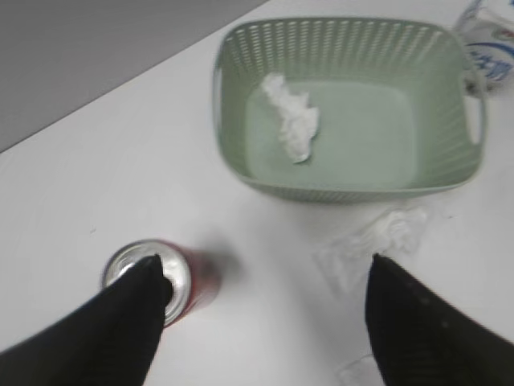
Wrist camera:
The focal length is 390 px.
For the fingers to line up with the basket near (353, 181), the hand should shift nine centimetres right.
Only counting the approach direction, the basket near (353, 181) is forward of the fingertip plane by twenty-eight centimetres.
